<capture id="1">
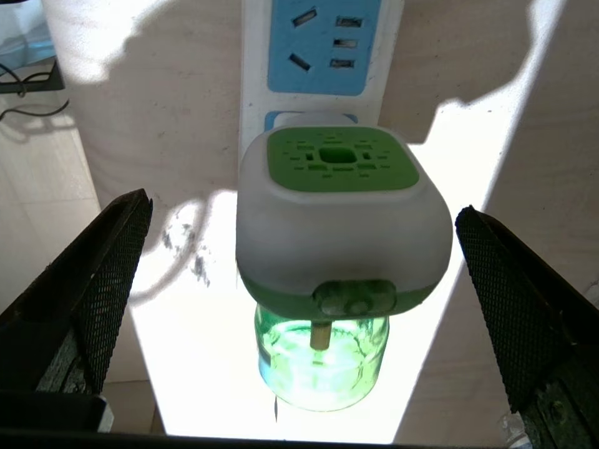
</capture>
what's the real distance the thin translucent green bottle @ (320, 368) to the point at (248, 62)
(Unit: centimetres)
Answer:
11.2
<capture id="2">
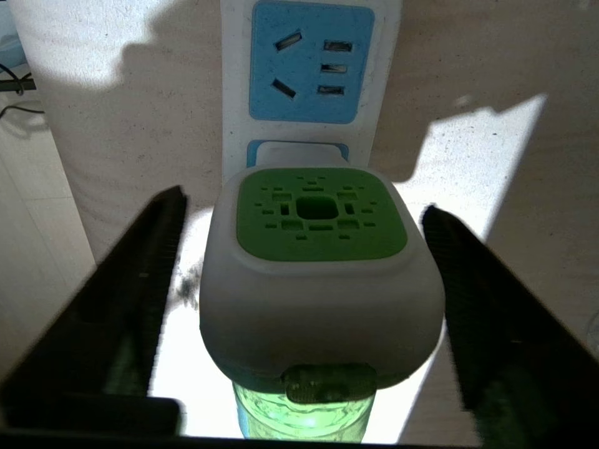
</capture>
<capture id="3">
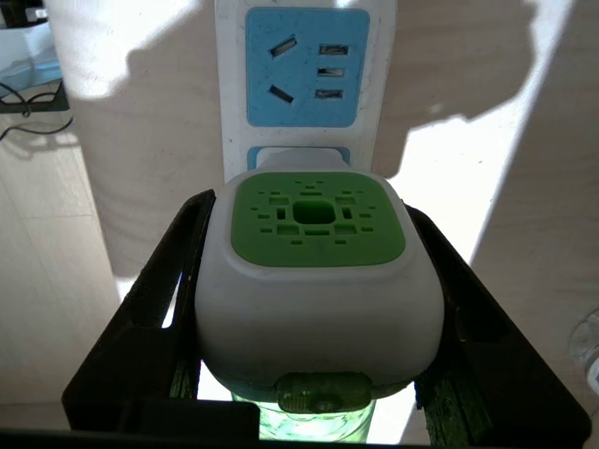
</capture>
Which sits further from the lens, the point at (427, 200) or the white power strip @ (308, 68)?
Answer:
point at (427, 200)
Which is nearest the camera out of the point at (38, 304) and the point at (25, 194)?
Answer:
point at (25, 194)
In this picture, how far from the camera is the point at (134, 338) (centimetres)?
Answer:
6.9
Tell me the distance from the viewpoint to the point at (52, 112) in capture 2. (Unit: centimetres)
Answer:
16.1
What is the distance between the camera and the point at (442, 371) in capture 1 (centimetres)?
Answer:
30.6
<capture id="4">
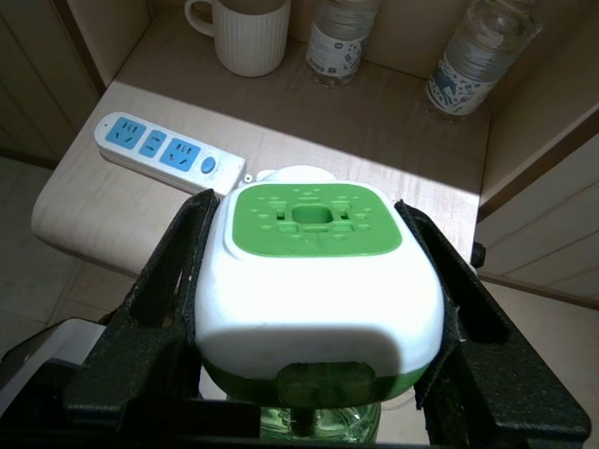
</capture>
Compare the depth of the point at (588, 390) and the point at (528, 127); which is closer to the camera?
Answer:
point at (528, 127)
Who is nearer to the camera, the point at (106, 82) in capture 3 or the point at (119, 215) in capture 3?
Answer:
point at (106, 82) in capture 3
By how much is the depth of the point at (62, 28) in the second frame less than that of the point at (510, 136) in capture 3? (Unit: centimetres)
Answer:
5.7
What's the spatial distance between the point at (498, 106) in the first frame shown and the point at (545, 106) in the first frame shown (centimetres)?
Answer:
2.2
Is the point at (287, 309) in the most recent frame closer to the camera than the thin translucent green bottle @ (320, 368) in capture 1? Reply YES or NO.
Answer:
YES
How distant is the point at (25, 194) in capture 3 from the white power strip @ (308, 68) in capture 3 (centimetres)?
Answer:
124.4
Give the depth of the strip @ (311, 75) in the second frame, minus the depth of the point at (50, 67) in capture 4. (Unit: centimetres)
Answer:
-64.7
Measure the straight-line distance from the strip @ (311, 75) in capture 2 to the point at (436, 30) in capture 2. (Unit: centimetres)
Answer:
5.0
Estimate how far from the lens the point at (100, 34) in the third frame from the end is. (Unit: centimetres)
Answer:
13.7
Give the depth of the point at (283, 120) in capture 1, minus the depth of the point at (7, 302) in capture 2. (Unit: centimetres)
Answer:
-121.8
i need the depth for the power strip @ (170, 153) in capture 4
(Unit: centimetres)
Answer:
42.5
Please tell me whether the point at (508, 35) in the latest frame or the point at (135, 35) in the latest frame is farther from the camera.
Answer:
point at (135, 35) in the latest frame
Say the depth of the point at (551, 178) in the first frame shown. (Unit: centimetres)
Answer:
21.3
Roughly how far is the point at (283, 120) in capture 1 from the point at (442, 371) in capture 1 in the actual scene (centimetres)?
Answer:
24.4
